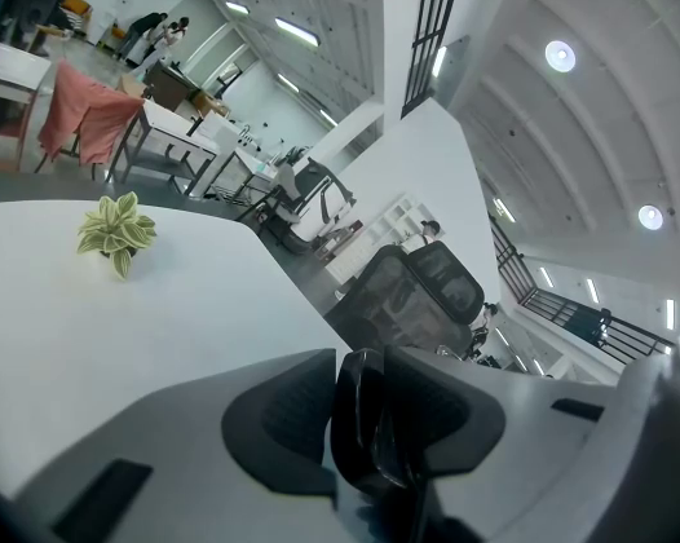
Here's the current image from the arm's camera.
So how far away from us is the spot at x=482, y=179 in this picture? Tell me briefly.
Answer:
I'd say 6.04 m.
Of the spot at x=438, y=334 and the spot at x=353, y=83, which one is farther from the camera? Tell me briefly.
Answer:
The spot at x=353, y=83 is the more distant one.
Report the depth value at the spot at x=400, y=256. Tell me briefly.
Answer:
0.73 m.
Distance of the spot at x=383, y=184 from the lens? Tell me briefly.
Answer:
It's roughly 3.23 m from the lens.
From this vantage point, how far off is the spot at x=475, y=202? Tell me briefly.
Answer:
I'd say 2.99 m.
